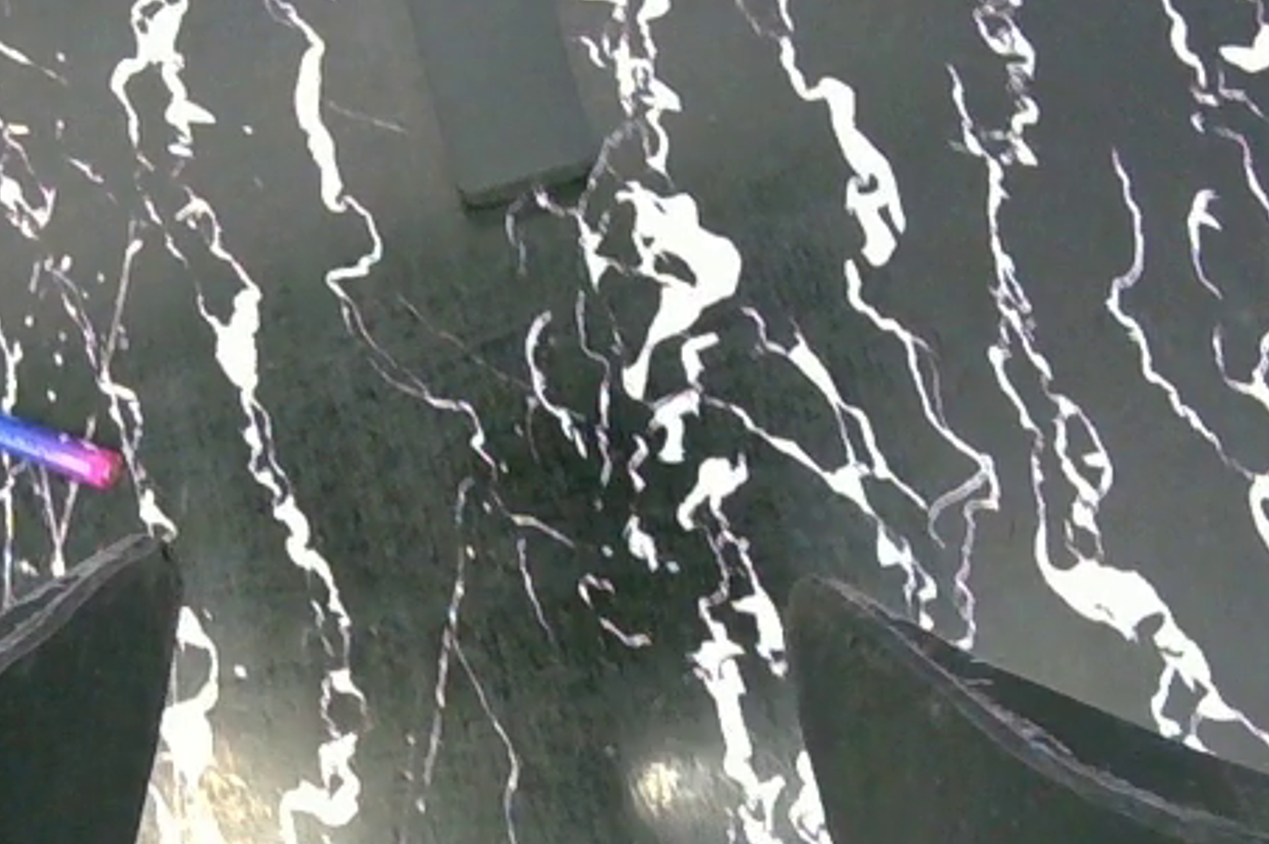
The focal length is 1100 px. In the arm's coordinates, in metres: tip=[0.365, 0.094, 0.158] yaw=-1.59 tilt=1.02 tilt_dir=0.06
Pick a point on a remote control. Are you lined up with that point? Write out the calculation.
Remote control: pixel (470, 1)
Where the gripper would land if it went straight down: (550, 625)
Gap right in the picture ~ -0.017 m
Gap up in the picture ~ 0.173 m
Picture right, in the arm's axes = (cos(yaw), sin(yaw)) = (cos(-1.59), sin(-1.59)) = (-0.019, -1.000)
Picture up, in the arm's axes = (-sin(yaw), cos(yaw)) = (1.000, -0.019)
Move = gap right * picture right + gap up * picture up = -0.017 * (-0.019, -1.000) + 0.173 * (1.000, -0.019) = (0.173, 0.014) m
Target = tip + move = (0.365, 0.094) + (0.173, 0.014) = (0.538, 0.108) m
Distance to move = sqrt(0.173**2 + 0.014**2) = 0.174 m
Lined up (within 0.02 m)? 0.174 >= 0.02, so no
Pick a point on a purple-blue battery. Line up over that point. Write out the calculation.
Purple-blue battery: pixel (43, 448)
Where the gripper would land if it went straight down: (550, 625)
Gap right in the picture ~ -0.137 m
Gap up in the picture ~ 0.049 m
Picture right, in the arm's axes = (cos(yaw), sin(yaw)) = (cos(-1.59), sin(-1.59)) = (-0.019, -1.000)
Picture up, in the arm's axes = (-sin(yaw), cos(yaw)) = (1.000, -0.019)
Move = gap right * picture right + gap up * picture up = -0.137 * (-0.019, -1.000) + 0.049 * (1.000, -0.019) = (0.052, 0.136) m
Target = tip + move = (0.365, 0.094) + (0.052, 0.136) = (0.417, 0.230) m
Distance to move = sqrt(0.052**2 + 0.136**2) = 0.146 m
Lined up before the move (within 0.02 m)? 0.146 >= 0.02, so no
